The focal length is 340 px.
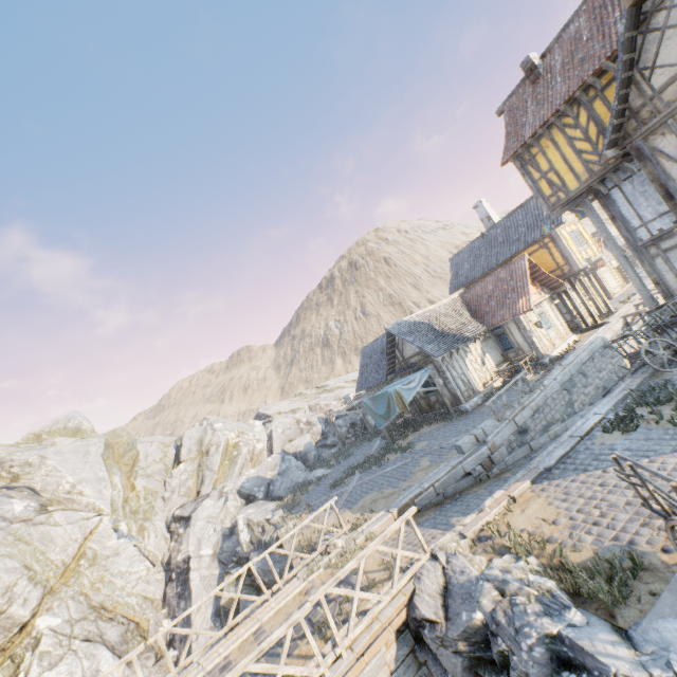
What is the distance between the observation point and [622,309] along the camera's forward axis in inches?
897

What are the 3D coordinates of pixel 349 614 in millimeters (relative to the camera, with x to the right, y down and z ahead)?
(239, 5940, 7297)

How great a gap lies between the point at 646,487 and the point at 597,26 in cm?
1561

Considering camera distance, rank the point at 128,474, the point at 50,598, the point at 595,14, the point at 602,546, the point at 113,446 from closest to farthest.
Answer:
the point at 602,546 < the point at 595,14 < the point at 50,598 < the point at 128,474 < the point at 113,446

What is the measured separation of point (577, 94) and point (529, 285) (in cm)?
977

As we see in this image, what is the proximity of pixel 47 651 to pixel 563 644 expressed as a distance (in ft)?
70.2

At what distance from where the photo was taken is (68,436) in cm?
2555

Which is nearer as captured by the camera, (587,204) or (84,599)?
(587,204)

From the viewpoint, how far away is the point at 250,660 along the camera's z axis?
5.64 m

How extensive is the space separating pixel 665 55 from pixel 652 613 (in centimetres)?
1289

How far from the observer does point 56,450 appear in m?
23.0

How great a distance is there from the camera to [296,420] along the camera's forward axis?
3172 centimetres

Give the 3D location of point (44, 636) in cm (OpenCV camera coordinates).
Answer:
(-1332, 1351, 1536)

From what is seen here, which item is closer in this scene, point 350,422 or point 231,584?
point 231,584

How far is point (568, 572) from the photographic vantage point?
19.1 ft

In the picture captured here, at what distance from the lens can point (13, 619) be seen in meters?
15.3

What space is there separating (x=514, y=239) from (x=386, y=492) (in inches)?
801

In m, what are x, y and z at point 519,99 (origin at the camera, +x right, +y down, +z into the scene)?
(8.24, -10.83, 15.38)

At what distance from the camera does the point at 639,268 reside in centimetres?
4112

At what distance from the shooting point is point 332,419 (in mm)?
26547

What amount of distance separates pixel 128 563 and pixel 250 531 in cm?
818

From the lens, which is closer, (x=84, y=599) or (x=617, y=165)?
(x=617, y=165)

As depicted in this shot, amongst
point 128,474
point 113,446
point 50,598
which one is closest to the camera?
point 50,598
